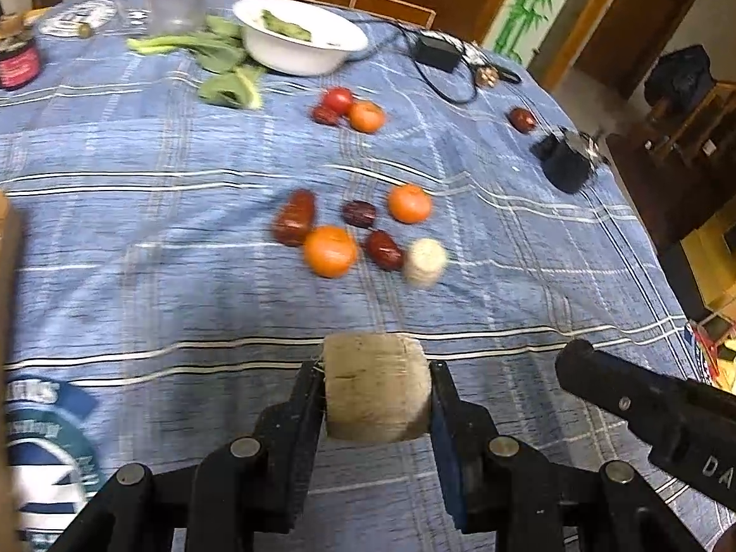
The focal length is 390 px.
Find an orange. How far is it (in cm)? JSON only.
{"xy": [328, 251], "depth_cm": 23.7}
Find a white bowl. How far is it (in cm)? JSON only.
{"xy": [335, 37], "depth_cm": 39.8}
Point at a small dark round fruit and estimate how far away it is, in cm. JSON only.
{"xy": [360, 214], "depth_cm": 27.7}
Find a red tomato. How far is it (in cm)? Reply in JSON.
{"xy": [338, 99], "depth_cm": 34.5}
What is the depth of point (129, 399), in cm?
16.8
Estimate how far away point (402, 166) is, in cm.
31.8
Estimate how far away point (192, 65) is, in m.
0.340
